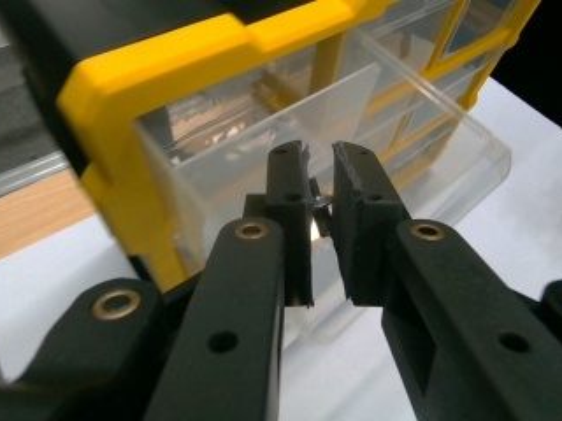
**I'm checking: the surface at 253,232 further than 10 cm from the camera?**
No

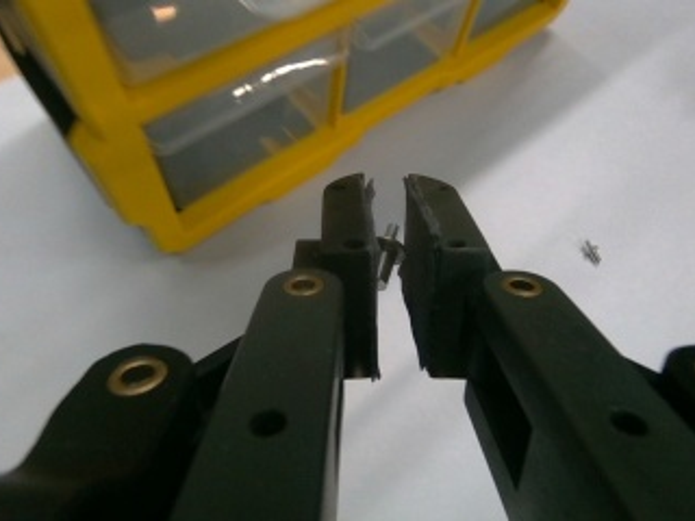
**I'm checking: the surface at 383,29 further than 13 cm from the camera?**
Yes

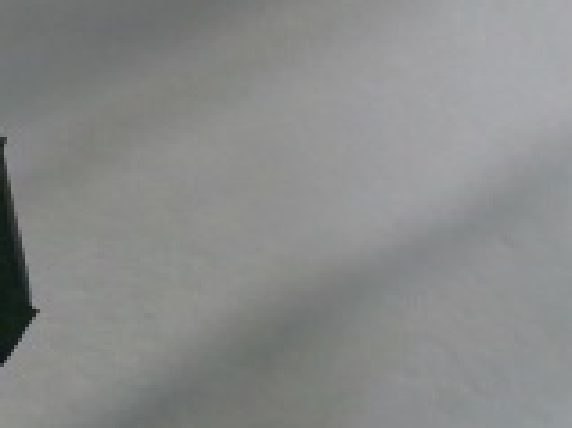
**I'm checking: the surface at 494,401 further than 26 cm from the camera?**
No

